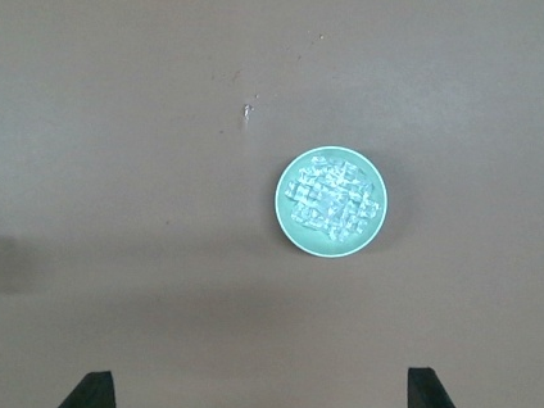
Looking through the camera, point column 318, row 293 is about 26.1 inches away.
The camera's distance to point column 213, row 365 comes out to 27.1 inches.
The z-distance from the camera to point column 481, row 66 is 24.1 inches.
The distance between the lens and point column 125, row 229 is 26.9 inches.
From point column 377, row 144 to point column 253, row 341 it is 12.3 inches.
The distance from the camera to point column 10, row 384 is 28.5 inches.
Point column 213, row 365 and point column 125, row 229 are 8.7 inches apart.
Seen from the camera, point column 253, row 341 lies at a depth of 26.7 inches.
